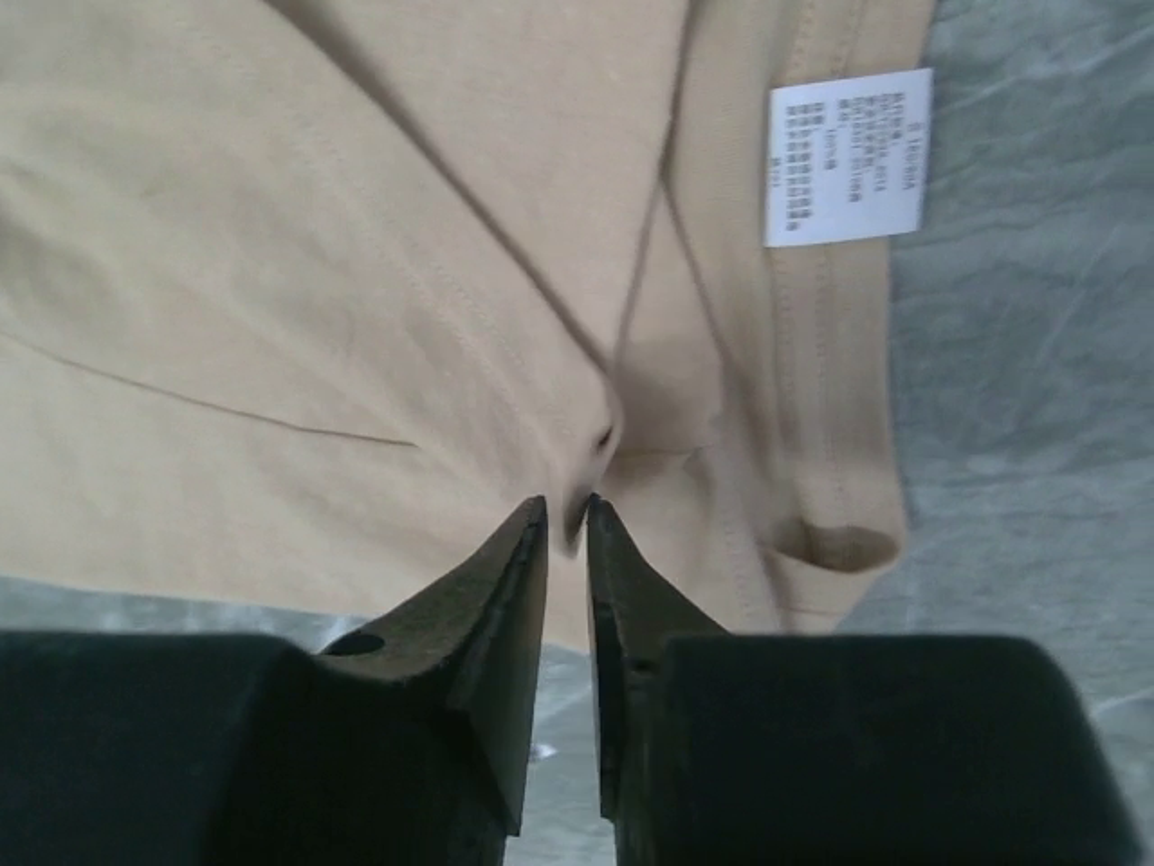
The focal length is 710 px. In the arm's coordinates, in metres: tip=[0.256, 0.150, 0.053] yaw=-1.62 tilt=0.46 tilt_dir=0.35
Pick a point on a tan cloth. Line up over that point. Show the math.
Tan cloth: at (363, 275)
Going straight down, the gripper lands at: (591, 459)
Error right in the picture ≈ -0.057 m
Error up in the picture ≈ 0.040 m
Picture right, in the arm's axes = (cos(yaw), sin(yaw)) = (cos(-1.62), sin(-1.62)) = (-0.049, -0.999)
Picture up, in the arm's axes = (-sin(yaw), cos(yaw)) = (0.999, -0.049)
Move = error right * picture right + error up * picture up = -0.057 * (-0.049, -0.999) + 0.040 * (0.999, -0.049) = (0.043, 0.055) m
Goal = tip + move = (0.256, 0.150) + (0.043, 0.055) = (0.299, 0.205) m
Length of the move = sqrt(0.043^2 + 0.055^2) = 0.070 m
Lined up already (within 0.02 m)? 0.070 >= 0.02, so no
